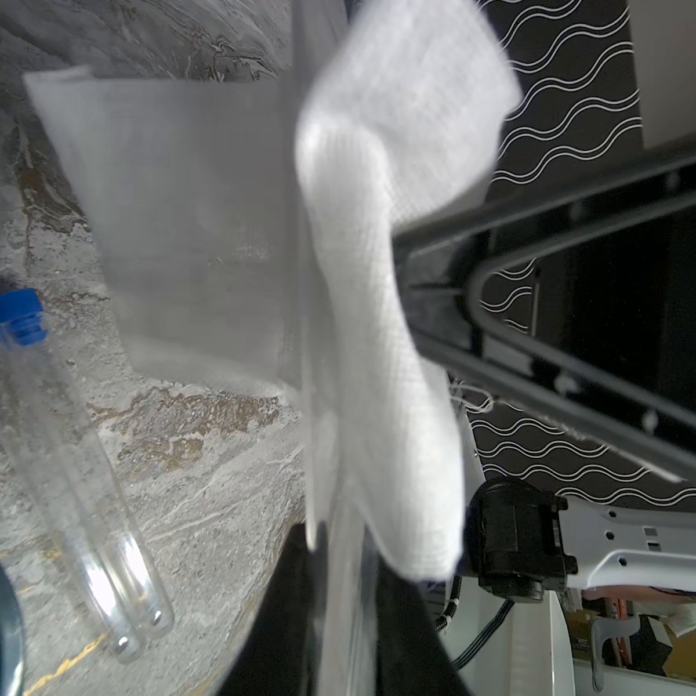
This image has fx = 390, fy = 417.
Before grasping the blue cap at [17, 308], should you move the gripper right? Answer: No.
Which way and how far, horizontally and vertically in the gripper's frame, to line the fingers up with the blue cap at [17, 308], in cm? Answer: Left by 13.1 cm, up by 2.5 cm.
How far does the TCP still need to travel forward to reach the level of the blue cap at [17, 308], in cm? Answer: About 8.0 cm.
